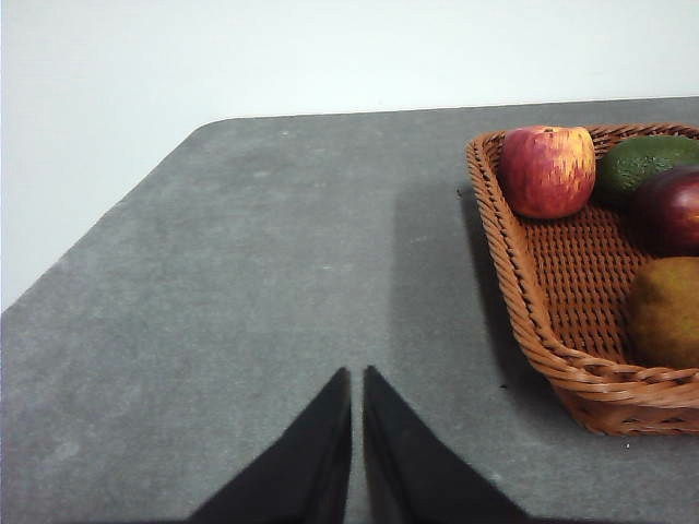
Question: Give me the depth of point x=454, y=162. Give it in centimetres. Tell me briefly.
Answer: Its depth is about 53.9 cm.

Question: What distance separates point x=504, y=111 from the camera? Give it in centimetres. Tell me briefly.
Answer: About 67.5 cm from the camera.

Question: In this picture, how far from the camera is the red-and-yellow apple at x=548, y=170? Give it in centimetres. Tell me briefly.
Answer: That's 35.4 cm.

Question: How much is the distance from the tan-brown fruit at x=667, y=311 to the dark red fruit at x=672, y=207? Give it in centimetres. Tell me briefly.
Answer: 9.7 cm

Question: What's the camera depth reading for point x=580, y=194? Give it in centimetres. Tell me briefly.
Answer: Looks like 36.3 cm.

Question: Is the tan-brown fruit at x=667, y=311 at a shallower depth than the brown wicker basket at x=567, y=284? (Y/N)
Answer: Y.

